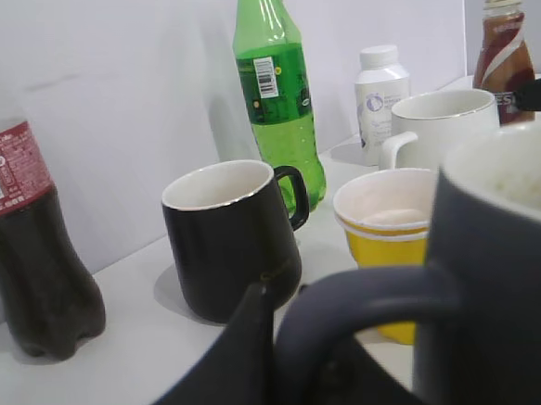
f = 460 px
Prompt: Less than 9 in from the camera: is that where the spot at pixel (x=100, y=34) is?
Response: no

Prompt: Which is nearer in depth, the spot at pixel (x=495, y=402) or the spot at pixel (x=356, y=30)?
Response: spot at pixel (x=495, y=402)

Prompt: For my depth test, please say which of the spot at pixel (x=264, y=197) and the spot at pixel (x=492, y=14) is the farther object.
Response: spot at pixel (x=492, y=14)

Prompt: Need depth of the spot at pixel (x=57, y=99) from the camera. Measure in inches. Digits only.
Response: 15

